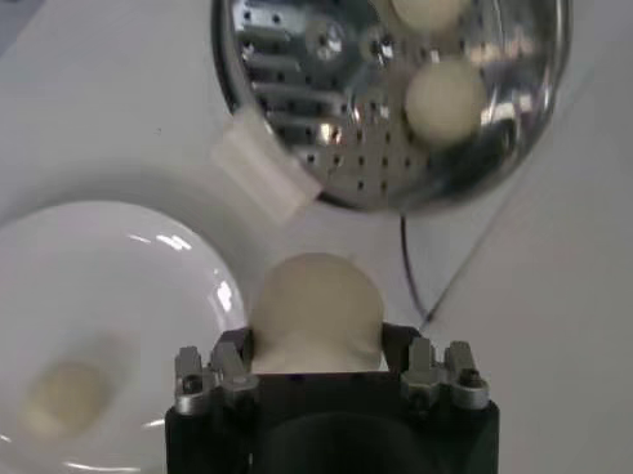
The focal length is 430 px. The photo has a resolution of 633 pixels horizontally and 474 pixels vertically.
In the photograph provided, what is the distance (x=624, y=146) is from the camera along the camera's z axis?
0.692m

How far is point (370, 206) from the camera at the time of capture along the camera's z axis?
0.400 metres

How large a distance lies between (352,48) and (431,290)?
1.193 ft

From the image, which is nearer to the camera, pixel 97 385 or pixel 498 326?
pixel 97 385

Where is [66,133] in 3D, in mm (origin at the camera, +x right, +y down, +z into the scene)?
(-269, -111, 449)

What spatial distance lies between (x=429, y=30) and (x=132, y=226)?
0.360 meters

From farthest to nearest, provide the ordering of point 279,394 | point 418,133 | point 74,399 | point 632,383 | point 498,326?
point 632,383 → point 498,326 → point 74,399 → point 418,133 → point 279,394

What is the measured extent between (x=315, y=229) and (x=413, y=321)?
201 millimetres

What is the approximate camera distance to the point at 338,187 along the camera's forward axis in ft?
1.301

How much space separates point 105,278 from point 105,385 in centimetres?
12.7

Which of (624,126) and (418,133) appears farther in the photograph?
(624,126)

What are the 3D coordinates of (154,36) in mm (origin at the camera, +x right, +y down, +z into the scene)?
(-180, -222, 468)

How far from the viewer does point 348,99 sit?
1.281 feet

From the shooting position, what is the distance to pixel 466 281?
627mm

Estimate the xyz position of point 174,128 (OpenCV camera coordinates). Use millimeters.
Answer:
(-163, -125, 484)

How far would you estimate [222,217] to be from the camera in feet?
1.678

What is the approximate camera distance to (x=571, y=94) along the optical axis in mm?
647

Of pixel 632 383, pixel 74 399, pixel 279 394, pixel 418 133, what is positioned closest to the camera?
pixel 279 394

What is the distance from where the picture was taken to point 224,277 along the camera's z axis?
49.4cm

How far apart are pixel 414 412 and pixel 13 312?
46.7cm

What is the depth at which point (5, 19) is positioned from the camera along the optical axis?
82.4cm

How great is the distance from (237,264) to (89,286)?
0.551 feet

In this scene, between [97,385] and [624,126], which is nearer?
[97,385]
